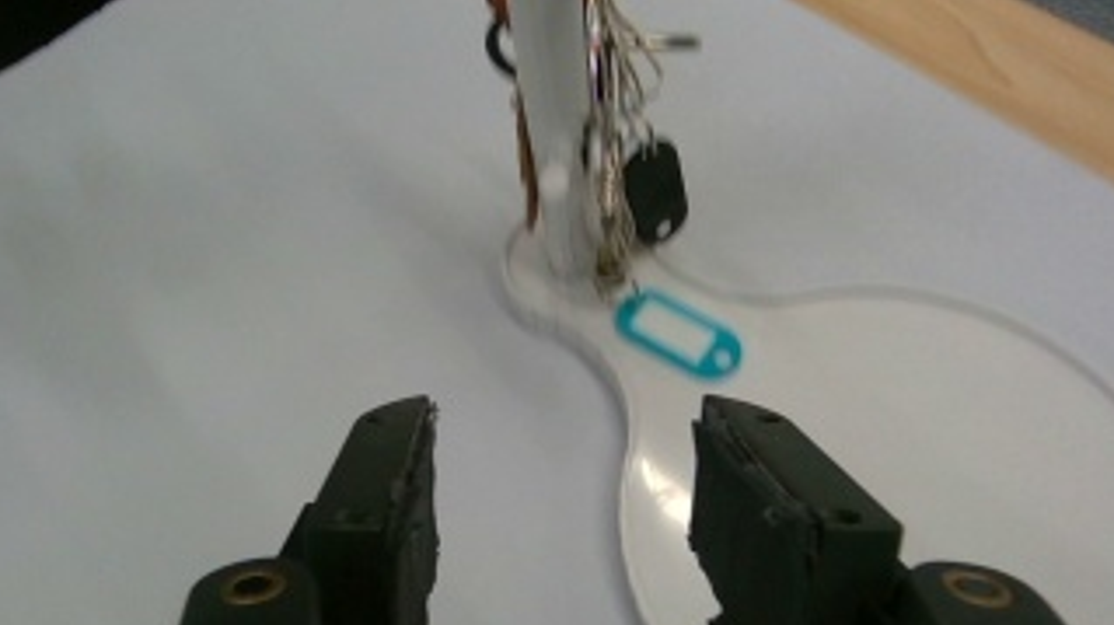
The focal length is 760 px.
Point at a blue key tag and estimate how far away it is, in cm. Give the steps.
Position in the image: (675, 333)
Opposite edges: (623, 303), (737, 364)
Apparent size = √((737 − 623)² + (364 − 303)²) = 129 px
Real size ≈ 4.7 cm
Distance = focal length × real size ÷ apparent size = 760 × 4.7 ÷ 129 = 27.7 cm
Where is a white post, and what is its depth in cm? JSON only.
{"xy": [546, 116], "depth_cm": 22.3}
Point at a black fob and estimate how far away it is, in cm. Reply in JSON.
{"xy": [654, 193], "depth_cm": 27.9}
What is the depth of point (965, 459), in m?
0.241
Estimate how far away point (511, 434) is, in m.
0.283
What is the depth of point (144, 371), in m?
0.323
